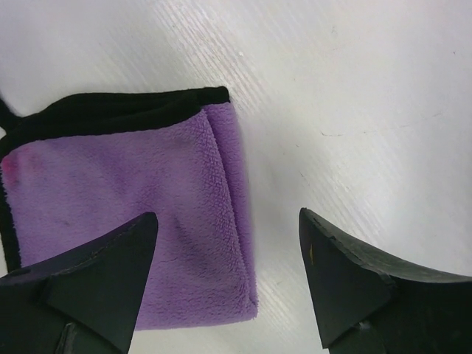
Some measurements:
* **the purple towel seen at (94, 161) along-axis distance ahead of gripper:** 4.0 centimetres
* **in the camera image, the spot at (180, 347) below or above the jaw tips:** below
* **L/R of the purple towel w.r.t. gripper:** left
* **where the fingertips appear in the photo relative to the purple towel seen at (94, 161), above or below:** below
